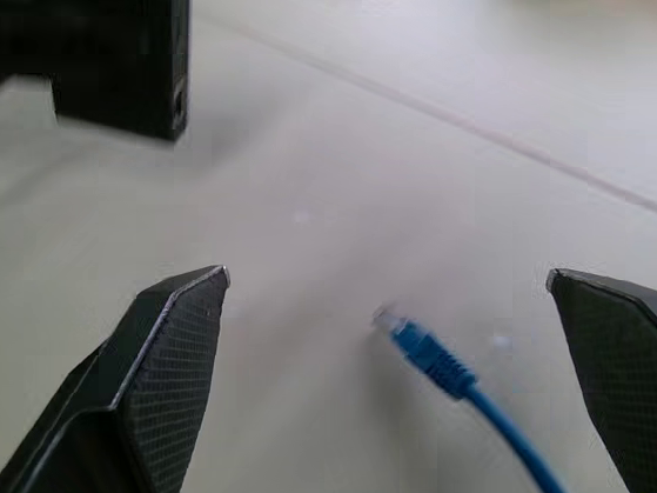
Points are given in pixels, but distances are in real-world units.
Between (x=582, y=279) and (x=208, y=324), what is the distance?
0.07 metres

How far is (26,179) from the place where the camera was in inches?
8.25

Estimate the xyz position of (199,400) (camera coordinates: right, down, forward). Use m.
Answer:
(-0.023, 0.027, 0.081)

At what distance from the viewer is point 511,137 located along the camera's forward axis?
239 millimetres

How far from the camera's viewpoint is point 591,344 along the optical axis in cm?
8.2

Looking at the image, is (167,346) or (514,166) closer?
(167,346)

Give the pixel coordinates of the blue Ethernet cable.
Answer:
(458, 378)

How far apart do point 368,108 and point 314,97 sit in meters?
0.03

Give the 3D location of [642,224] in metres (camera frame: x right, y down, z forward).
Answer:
(0.132, -0.009, 0.197)

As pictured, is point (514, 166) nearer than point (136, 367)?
No

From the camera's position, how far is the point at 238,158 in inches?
8.74

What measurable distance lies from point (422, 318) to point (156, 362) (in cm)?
11.0

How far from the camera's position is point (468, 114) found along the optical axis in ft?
0.83

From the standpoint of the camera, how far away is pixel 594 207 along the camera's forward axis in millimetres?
204

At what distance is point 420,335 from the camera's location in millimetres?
151

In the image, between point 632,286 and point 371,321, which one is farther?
point 371,321

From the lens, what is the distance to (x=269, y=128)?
0.24m
